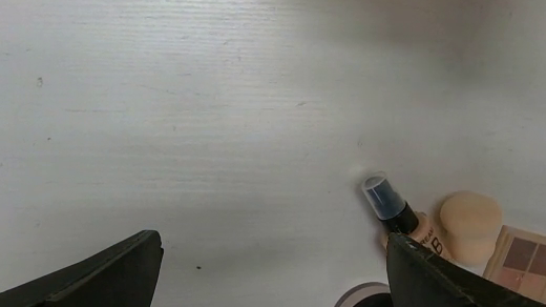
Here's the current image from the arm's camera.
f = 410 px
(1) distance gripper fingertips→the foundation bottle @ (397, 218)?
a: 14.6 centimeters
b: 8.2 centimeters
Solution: a
